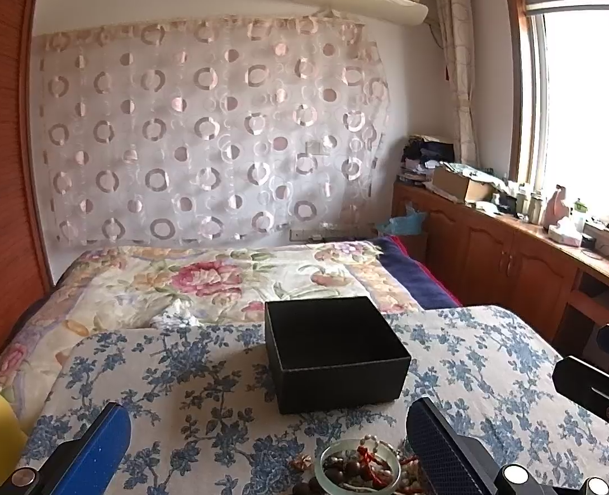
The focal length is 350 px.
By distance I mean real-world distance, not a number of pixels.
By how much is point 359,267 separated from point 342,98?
4.203 feet

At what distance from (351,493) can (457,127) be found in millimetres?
2355

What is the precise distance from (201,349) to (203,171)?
1852mm

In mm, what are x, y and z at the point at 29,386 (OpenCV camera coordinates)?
(-589, 273, 517)

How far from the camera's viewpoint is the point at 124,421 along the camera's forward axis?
92 mm

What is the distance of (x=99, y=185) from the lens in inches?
74.07

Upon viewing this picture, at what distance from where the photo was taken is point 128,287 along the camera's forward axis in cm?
113.2

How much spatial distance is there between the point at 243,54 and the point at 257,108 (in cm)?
37.8

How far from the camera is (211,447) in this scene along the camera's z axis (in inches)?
9.97

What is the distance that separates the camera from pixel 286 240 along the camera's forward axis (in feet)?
7.742

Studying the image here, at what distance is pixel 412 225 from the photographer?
6.723 feet

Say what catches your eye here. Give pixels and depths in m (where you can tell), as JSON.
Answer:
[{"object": "pale green bangle", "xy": [359, 471]}, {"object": "open black box", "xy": [333, 354], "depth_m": 0.394}]

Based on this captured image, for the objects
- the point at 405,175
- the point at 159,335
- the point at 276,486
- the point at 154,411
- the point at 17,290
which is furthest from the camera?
the point at 405,175

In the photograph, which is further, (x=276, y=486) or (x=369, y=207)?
(x=369, y=207)

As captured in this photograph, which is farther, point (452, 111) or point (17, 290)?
point (452, 111)

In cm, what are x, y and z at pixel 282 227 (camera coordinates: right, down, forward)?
(-14.9, -13.7, 232.3)

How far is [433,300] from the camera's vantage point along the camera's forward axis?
117.3 cm

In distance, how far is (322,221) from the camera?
2.354 m
